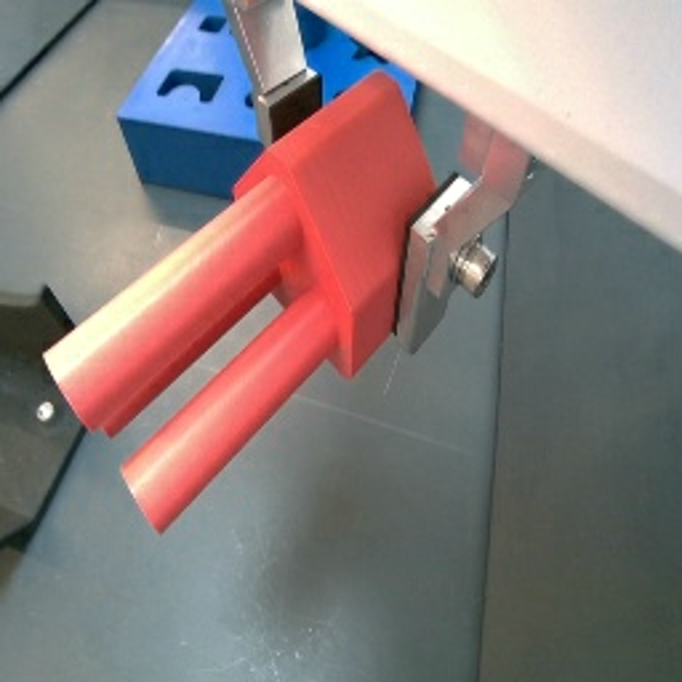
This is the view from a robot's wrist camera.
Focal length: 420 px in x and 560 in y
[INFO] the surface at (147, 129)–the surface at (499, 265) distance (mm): 286
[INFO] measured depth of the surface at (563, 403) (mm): 220
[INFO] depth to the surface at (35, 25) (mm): 466
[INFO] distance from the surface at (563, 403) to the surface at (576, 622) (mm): 82
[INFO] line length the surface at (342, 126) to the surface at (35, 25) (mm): 536
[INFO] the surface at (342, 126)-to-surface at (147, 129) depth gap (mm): 213
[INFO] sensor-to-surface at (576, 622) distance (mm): 171
